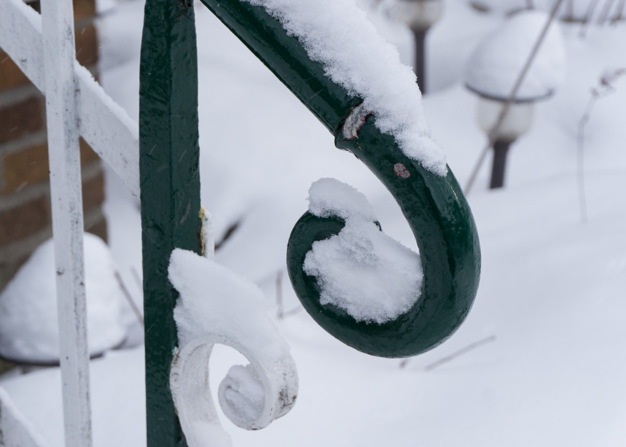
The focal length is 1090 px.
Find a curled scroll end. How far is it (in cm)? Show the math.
Position in the image: (231, 328)
Edge pixels: (201, 257), (242, 427)
Apparent span = √((242 - 201)² + (427 - 257)²) = 175 px
True span ≈ 8.5 cm
Distance from the camera = focal length · true span / apparent span = 1090 · 8.5 / 175 = 52.9 cm
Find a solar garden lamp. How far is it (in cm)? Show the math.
Position in the image: (505, 83)
Edge pixels: (489, 187), (535, 10)
Apparent span = √((535 - 489)² + (187 - 10)²) = 183 px
True span ≈ 24.8 cm
Distance from the camera = focal length · true span / apparent span = 1090 · 24.8 / 183 = 147.7 cm
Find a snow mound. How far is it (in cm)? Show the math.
Position in the image: (360, 258)
Edge pixels: (315, 182), (395, 317)
Apparent span = √((395 - 315)² + (317 - 182)²) = 157 px
True span ≈ 7.3 cm
Distance from the camera = focal length · true span / apparent span = 1090 · 7.3 / 157 = 50.7 cm
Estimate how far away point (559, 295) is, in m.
0.97
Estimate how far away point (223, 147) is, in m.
1.59
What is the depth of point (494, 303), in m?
1.00
